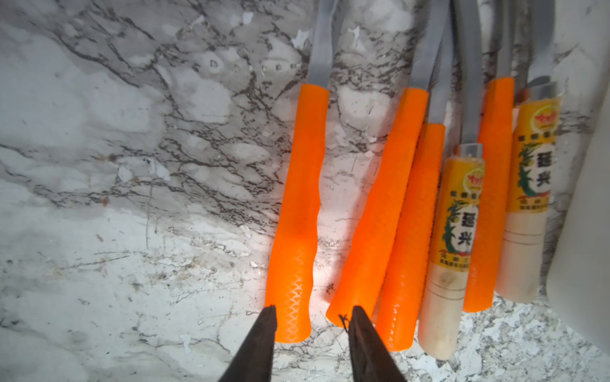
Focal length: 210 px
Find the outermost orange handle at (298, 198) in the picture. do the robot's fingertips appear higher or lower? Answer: In the picture, the robot's fingertips appear lower than the outermost orange handle at (298, 198).
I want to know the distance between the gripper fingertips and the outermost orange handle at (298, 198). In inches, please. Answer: 2.1 in away.
